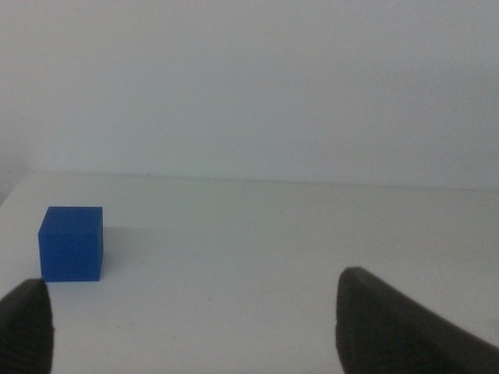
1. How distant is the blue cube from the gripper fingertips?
My estimate: 31.7 cm.
